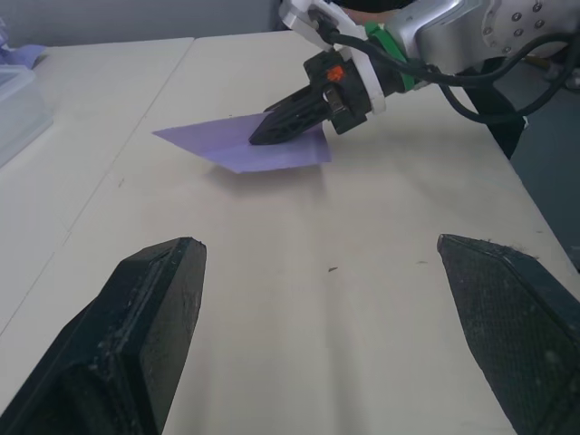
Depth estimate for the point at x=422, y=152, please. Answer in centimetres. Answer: 31.2 centimetres
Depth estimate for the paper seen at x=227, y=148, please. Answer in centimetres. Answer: 31.7 centimetres
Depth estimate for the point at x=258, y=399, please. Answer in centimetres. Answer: 18.5 centimetres
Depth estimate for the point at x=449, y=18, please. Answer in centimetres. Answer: 24.8 centimetres
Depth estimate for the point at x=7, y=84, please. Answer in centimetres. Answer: 40.3 centimetres
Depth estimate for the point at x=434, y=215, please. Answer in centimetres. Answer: 26.7 centimetres
